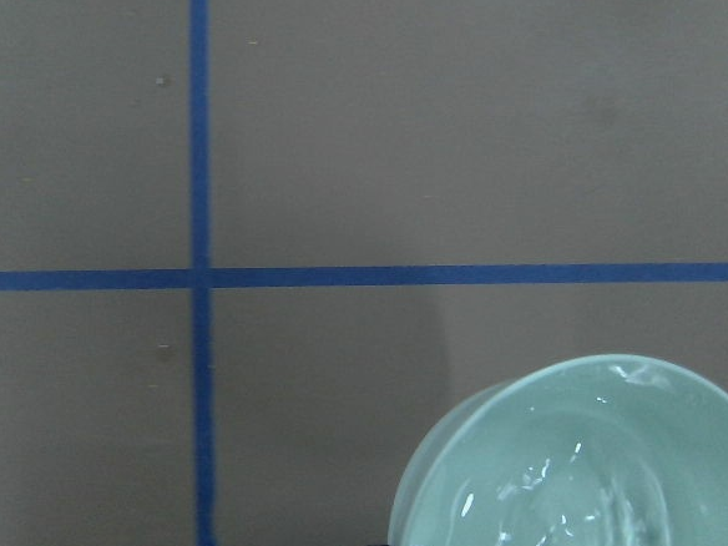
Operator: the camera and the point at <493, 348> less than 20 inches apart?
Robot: yes
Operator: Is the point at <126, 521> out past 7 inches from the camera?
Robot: yes
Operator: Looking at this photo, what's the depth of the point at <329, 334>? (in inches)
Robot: about 11.8 inches
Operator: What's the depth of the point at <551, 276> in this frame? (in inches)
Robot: about 12.1 inches
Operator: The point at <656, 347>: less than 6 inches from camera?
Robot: no
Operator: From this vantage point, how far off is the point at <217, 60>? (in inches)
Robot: about 12.3 inches
